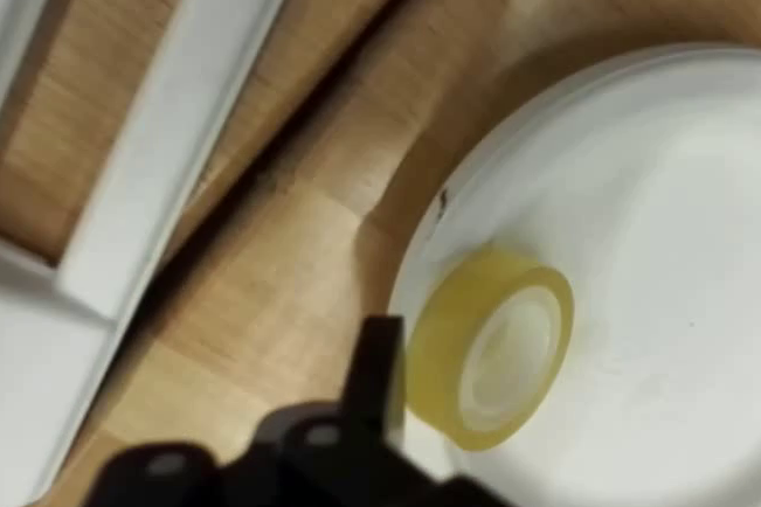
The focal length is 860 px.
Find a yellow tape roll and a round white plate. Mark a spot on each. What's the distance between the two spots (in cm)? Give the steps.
Yellow tape roll: at (489, 341), depth ≈ 19.1 cm
Round white plate: at (701, 178), depth ≈ 21.7 cm
Difference in the image plane ≈ 6.6 cm
Depth difference = 21.7 − 19.1 = 2.6 cm
Distance = √(difference in the image plane² + depth difference²) = √(6.6² + 2.6²) = 7.1 cm
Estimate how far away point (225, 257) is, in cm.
20.2
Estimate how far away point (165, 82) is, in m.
0.173
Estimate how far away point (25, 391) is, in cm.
18.3
